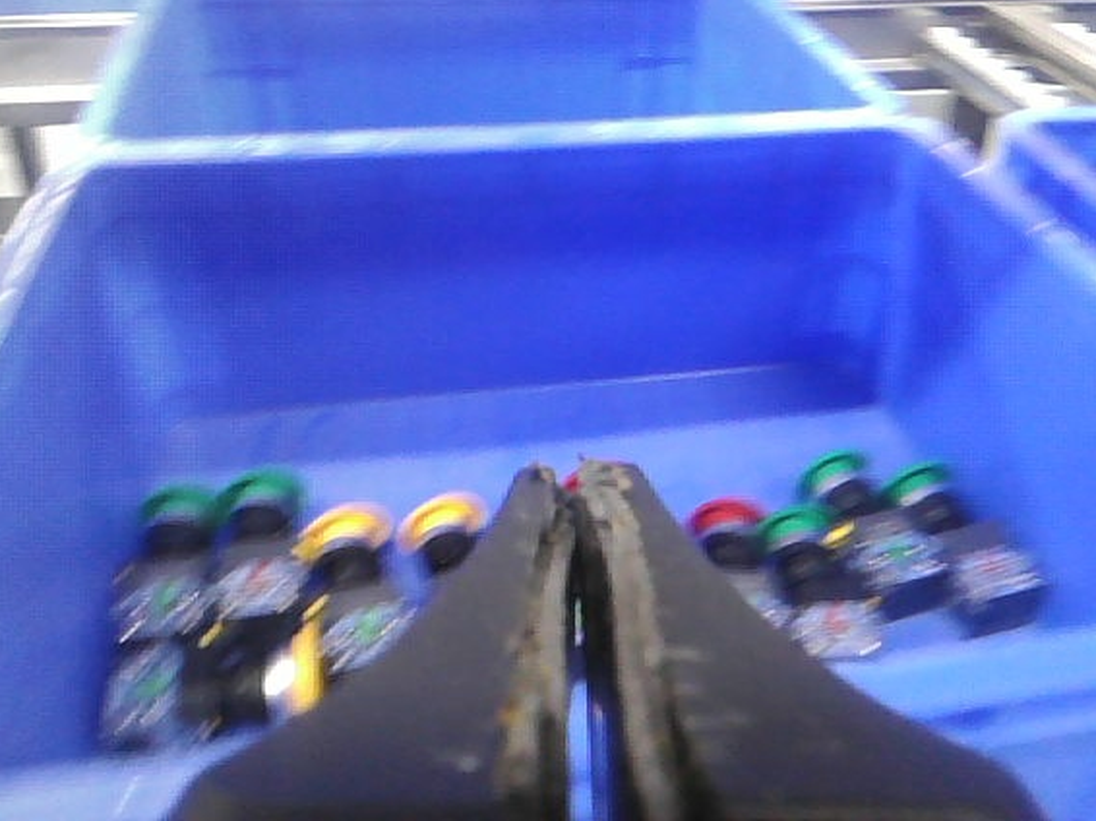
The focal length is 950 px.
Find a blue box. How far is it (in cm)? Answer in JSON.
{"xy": [250, 47], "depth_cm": 73.4}
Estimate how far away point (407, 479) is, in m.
0.495
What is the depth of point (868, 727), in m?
0.061
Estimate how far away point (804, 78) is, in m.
0.610
